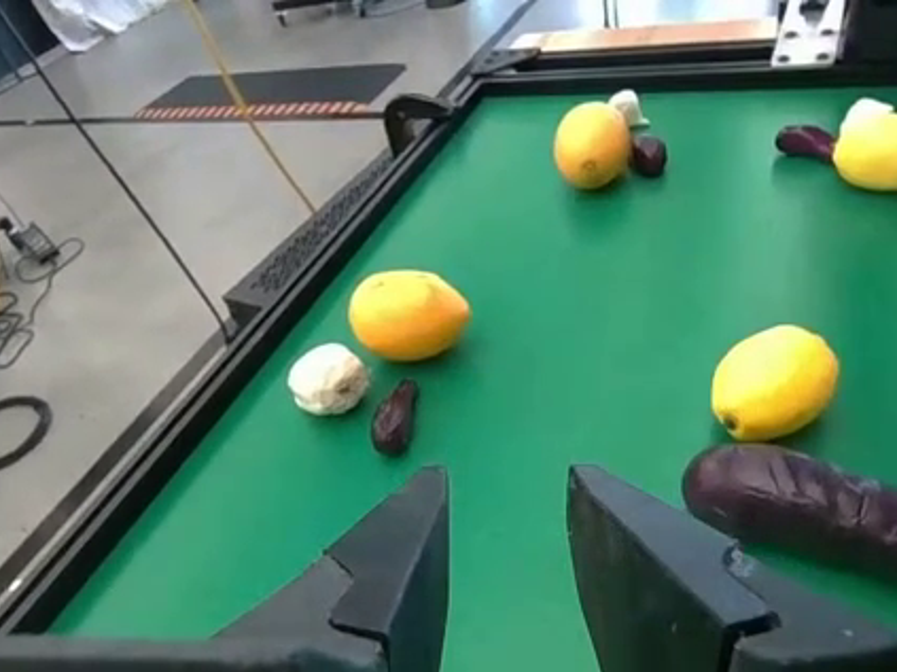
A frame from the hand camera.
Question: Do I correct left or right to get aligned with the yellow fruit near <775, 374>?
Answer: Right.

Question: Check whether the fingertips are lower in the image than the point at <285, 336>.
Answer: Yes.

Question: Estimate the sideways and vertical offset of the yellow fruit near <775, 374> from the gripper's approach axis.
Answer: 14.6 cm right and 4.9 cm down.

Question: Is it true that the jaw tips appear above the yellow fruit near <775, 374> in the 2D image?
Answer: No.

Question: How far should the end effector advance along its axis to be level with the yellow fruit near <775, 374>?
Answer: Approx. 21.3 cm.

